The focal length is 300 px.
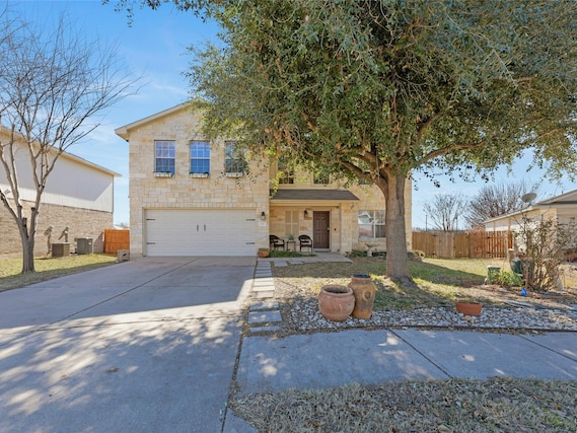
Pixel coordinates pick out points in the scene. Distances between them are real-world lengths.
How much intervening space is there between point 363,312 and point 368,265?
22.6 ft

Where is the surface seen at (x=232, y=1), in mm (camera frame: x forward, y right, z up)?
(4735, -894, 3425)

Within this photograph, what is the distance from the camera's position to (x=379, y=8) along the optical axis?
4.38m

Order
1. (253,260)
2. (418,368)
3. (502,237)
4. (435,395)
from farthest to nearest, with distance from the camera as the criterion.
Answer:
(502,237) → (253,260) → (418,368) → (435,395)

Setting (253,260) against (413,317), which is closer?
(413,317)

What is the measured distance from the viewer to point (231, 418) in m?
2.41

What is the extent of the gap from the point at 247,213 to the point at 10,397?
11.1m

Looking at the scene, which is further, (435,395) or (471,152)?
(471,152)

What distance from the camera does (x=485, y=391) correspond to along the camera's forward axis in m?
2.82

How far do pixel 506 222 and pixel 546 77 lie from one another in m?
17.4

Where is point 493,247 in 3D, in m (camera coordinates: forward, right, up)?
(16.86, 11.11, -1.70)

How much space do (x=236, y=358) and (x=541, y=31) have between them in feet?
20.2

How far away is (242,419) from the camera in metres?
2.39

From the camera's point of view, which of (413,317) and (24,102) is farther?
(24,102)

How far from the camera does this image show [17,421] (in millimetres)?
2315

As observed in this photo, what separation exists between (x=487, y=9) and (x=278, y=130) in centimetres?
351

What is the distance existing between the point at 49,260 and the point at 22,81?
28.2 feet

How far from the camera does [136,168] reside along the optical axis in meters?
12.9

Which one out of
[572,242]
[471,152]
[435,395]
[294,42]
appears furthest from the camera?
[471,152]

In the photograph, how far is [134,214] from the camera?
12859 mm

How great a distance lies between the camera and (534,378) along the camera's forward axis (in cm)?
307

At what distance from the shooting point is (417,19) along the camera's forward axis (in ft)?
13.7

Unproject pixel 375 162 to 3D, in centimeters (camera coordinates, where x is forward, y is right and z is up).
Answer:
(712, 203, 126)
